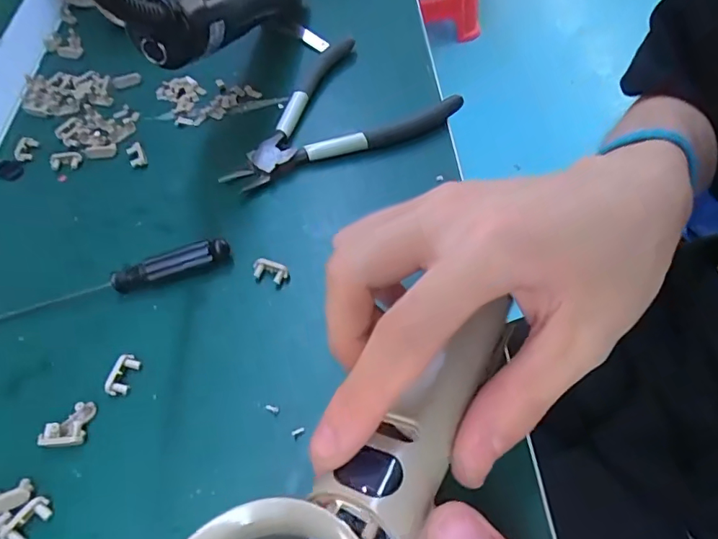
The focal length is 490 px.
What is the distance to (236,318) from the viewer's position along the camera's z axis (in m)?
0.254

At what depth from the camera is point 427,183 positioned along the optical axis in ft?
0.999

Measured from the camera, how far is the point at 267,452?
0.706 feet

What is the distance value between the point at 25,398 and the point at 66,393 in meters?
0.020

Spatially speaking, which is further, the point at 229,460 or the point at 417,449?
the point at 229,460

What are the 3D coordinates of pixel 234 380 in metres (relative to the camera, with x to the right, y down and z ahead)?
(-0.059, 0.053, 0.235)

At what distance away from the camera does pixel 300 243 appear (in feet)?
0.899

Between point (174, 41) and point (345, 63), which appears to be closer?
point (174, 41)

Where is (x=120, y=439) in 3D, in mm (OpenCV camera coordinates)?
(-106, 76, 222)

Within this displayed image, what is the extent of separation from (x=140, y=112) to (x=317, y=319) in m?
0.212

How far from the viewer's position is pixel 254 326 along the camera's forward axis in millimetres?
250

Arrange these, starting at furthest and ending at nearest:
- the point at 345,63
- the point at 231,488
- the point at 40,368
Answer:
1. the point at 345,63
2. the point at 40,368
3. the point at 231,488

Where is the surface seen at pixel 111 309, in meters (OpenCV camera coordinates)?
(-0.127, 0.021, 0.256)

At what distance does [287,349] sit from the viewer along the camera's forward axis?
0.240 meters

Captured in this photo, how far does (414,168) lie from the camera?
0.997ft

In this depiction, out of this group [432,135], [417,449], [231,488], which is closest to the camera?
[417,449]

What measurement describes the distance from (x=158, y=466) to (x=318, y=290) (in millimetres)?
106

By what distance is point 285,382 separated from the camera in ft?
0.758

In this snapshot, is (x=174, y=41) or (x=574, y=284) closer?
(x=574, y=284)

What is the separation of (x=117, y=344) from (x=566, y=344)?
0.206m

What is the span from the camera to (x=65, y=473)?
215 mm

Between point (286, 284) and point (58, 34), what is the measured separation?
307 millimetres

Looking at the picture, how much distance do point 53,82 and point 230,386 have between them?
28.5 cm
